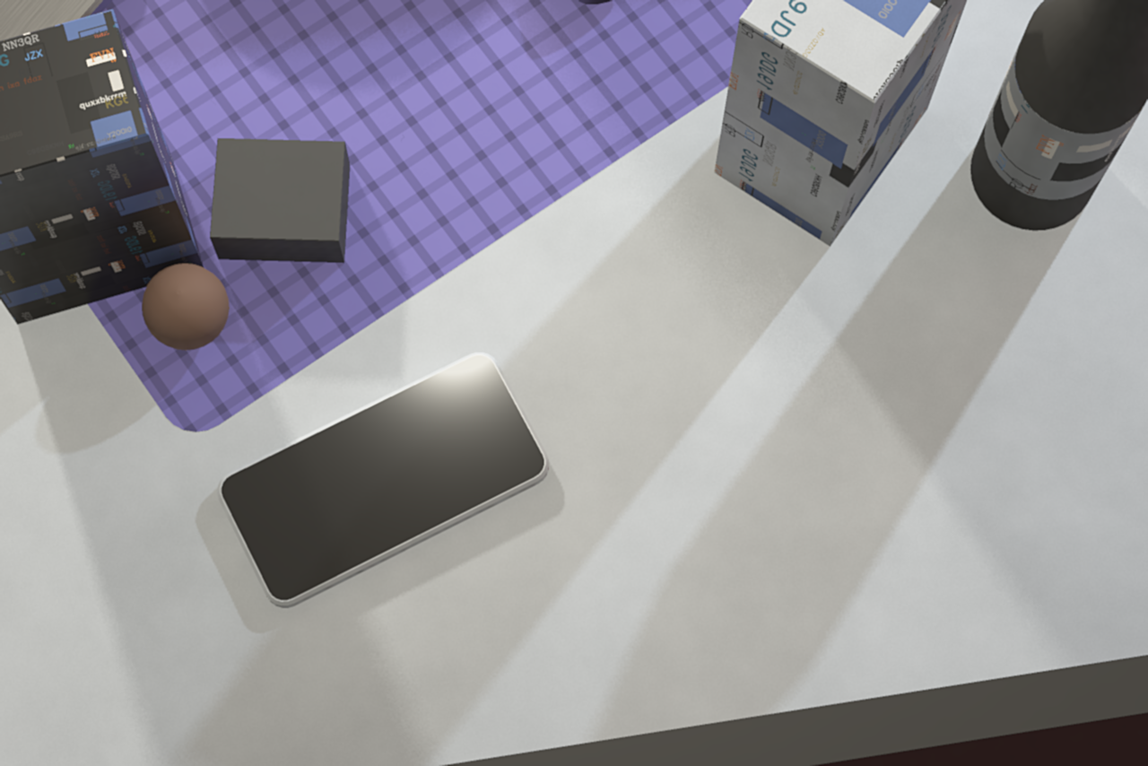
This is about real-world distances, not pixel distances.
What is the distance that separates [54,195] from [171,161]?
12.9cm

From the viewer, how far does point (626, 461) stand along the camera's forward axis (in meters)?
1.084

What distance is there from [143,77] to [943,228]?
0.392 meters

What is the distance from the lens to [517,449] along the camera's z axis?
1077 millimetres

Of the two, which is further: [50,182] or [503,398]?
[503,398]

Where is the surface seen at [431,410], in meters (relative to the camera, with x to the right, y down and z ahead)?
(-0.065, 0.013, 1.082)

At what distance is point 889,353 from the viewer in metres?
1.100

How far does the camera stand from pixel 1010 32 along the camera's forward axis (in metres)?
1.150

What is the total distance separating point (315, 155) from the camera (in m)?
1.096

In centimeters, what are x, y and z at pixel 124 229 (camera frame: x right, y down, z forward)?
(-19.8, -6.8, 103.7)

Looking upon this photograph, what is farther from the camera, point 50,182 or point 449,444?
point 449,444

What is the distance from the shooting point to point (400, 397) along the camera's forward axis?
3.556 ft

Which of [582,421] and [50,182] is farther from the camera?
[582,421]

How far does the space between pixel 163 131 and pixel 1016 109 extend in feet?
1.325

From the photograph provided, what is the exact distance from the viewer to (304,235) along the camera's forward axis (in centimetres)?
108.4

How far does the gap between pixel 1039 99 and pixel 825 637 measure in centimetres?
25.7

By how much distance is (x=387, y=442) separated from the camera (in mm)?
1077
